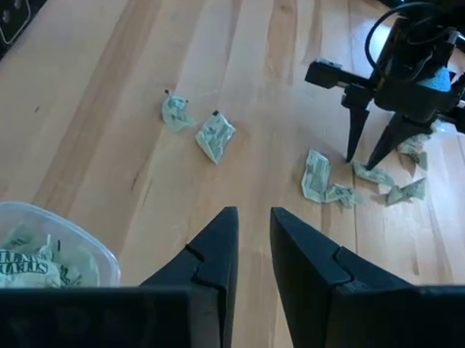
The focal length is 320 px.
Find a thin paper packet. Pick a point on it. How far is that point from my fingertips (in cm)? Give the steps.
Where the fingertips would meet: pixel (261, 224), depth ≈ 10.9 cm
Thin paper packet: pixel (216, 132), depth ≈ 31.4 cm
Ahead = object depth - fingertip depth = 31.4 - 10.9 = 20.5 cm
Right of the fingertips ≈ -2.5 cm
Down from the fingertips ≈ -5.5 cm
Distance = √(ahead² + right² + down²) = √(20.5² + (-2.5)² + (-5.5)²) = 21.4 cm
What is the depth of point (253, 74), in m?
0.377
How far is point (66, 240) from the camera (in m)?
0.185
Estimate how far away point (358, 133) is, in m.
0.350
